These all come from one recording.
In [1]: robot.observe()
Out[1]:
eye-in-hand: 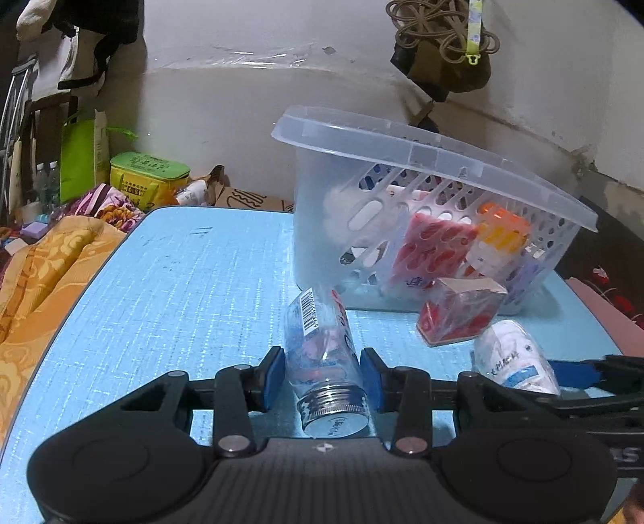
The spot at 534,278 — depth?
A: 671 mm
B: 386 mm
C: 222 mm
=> C
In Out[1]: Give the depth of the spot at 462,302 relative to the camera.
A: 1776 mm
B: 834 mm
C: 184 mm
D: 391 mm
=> C
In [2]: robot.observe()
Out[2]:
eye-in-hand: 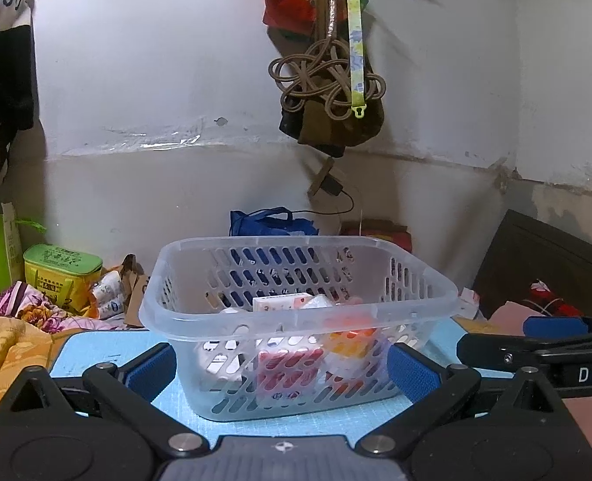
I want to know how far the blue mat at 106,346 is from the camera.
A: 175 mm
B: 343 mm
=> B
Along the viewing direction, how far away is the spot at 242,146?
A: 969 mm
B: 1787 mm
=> A
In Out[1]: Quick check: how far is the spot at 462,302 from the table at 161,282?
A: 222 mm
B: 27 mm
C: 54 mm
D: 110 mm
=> A
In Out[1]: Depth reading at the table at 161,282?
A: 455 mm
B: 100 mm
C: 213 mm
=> C
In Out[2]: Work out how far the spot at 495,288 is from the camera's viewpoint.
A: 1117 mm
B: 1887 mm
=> A
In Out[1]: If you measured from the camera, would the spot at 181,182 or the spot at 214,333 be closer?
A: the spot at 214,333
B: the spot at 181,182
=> A
